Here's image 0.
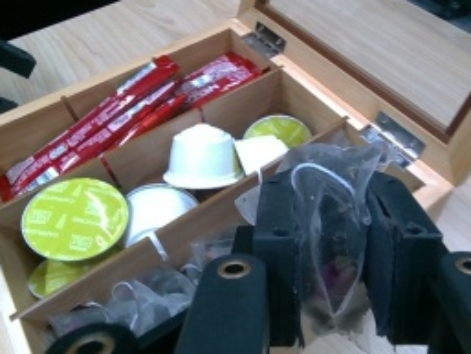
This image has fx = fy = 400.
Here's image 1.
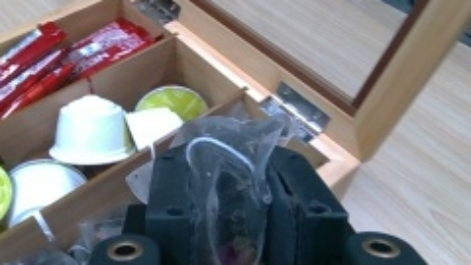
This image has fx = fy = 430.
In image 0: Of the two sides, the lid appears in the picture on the right.
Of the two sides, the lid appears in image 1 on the right.
